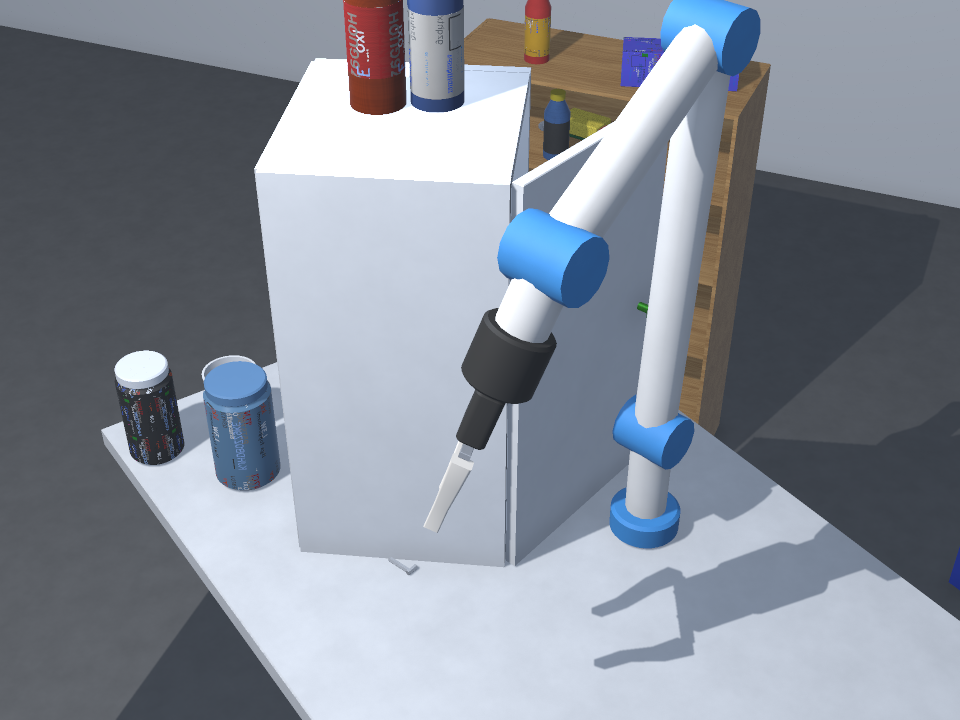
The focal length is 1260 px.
Could you estimate how far the jar located at column 241, row 425 is from the camera?
1) 86 centimetres
2) 272 centimetres
3) 153 centimetres
3
How far away does the spot at column 652, row 345 sit from the point where this was shot?
1) 80 centimetres
2) 137 centimetres
3) 235 centimetres
4) 47 centimetres
2
The spot at column 660, row 415 — depth?
1) 674 centimetres
2) 142 centimetres
3) 238 centimetres
4) 401 centimetres
2
How far off is the spot at column 59, row 706 from whoever took this picture?
1) 163 centimetres
2) 234 centimetres
2
What distance separates the spot at column 169, row 27 from the camera?
1) 2019 centimetres
2) 467 centimetres
3) 4195 centimetres
4) 971 centimetres
2
I wonder if the spot at column 876, row 462 is further away from the camera than the spot at column 487, row 417.
1) No
2) Yes
2
